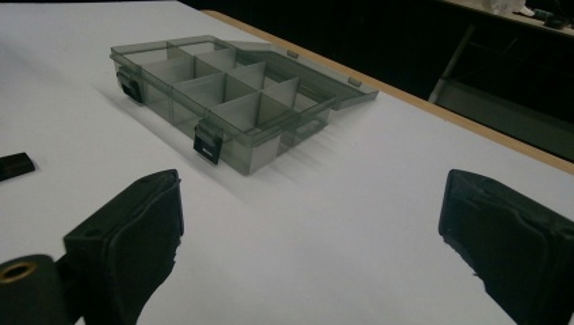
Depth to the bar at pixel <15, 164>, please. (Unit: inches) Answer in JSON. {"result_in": 7.8}
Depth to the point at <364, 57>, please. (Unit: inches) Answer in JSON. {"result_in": 71.8}
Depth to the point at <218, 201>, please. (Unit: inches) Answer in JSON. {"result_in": 8.7}
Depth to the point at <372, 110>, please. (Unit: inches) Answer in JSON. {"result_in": 15.6}
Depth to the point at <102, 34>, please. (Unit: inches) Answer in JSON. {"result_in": 16.7}
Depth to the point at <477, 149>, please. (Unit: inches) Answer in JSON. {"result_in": 14.5}
